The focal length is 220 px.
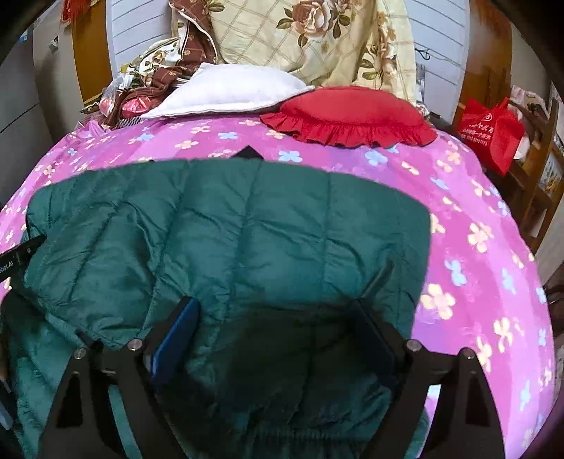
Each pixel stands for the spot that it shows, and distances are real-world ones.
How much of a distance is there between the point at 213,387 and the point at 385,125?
0.476 metres

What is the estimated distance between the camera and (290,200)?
0.128 m

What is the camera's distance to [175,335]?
0.253ft

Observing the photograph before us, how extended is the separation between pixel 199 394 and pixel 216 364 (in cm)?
1.9

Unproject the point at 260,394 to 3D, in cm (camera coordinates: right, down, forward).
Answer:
(-0.5, 6.9, 8.0)

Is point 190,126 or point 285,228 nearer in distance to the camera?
point 285,228

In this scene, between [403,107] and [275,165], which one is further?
[403,107]

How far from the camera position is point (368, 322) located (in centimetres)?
8.5

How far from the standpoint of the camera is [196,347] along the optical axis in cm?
9.3

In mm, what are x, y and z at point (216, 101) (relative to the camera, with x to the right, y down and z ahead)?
(-128, -320, 409)

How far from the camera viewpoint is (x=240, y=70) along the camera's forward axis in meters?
0.455

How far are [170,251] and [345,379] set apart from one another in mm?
116

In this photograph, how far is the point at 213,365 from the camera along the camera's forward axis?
8.7 cm

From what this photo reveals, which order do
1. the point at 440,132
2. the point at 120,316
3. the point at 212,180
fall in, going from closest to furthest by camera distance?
the point at 120,316 < the point at 212,180 < the point at 440,132

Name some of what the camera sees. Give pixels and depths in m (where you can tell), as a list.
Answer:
- red frilled cushion [349, 117]: 0.323 m
- bedspread [476, 230]
- red bag [490, 127]

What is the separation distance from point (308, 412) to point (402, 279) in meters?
0.088

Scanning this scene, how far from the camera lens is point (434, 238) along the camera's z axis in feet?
0.655

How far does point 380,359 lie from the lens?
0.070 m
